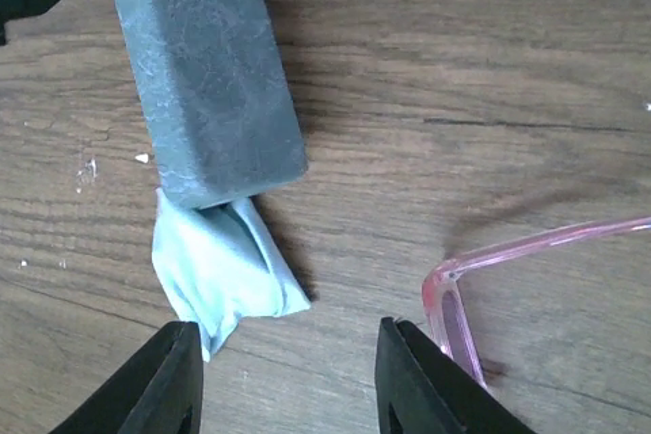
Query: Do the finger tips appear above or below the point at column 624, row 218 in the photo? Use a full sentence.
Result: In the photo, the finger tips are below the point at column 624, row 218.
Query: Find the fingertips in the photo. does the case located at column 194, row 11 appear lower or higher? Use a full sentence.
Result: The case located at column 194, row 11 is higher in the photo.
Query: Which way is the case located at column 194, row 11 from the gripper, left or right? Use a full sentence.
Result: The side of the gripper that the case located at column 194, row 11 is on is the left.
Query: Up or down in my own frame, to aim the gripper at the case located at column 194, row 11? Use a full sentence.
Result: In the end effector's frame, the vertical direction toward the case located at column 194, row 11 is up.
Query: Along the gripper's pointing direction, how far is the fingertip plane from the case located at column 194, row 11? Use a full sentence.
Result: The remaining forward travel before the fingers are even with the case located at column 194, row 11 is 12.7 centimeters.
